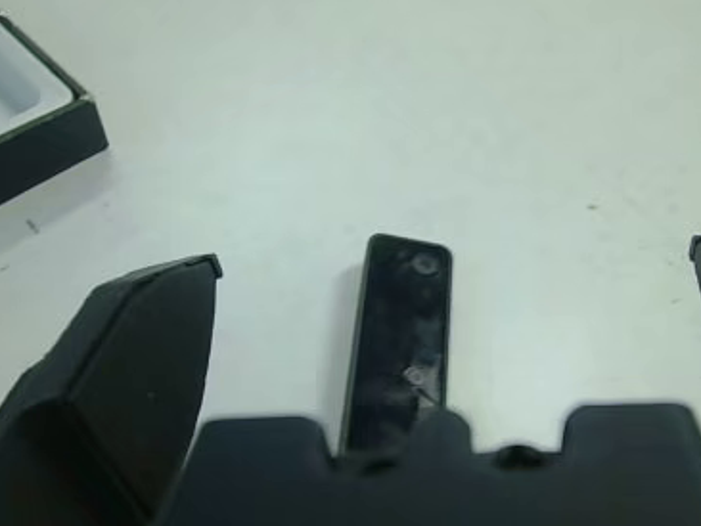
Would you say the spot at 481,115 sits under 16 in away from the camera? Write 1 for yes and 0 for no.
1

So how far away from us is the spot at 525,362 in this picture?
7.1 in

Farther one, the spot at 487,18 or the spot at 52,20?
the spot at 487,18

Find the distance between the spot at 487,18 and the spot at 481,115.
2.6 in

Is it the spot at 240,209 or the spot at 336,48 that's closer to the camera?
the spot at 240,209

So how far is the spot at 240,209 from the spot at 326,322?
1.9 in

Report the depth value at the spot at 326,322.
7.0 in

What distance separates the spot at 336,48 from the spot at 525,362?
5.8 in

